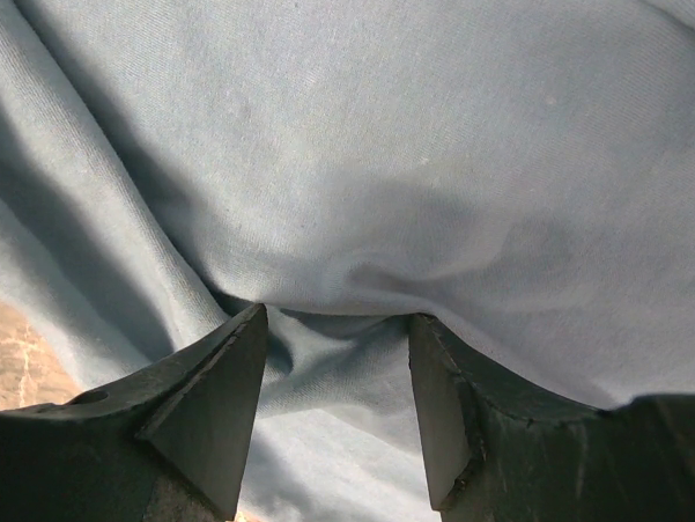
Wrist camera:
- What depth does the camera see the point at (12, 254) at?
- ~5.8 in
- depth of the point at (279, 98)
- ~4.8 in
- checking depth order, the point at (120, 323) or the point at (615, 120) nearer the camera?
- the point at (615, 120)
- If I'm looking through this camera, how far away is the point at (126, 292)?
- ~6.3 in
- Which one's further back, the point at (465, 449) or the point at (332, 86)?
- the point at (332, 86)
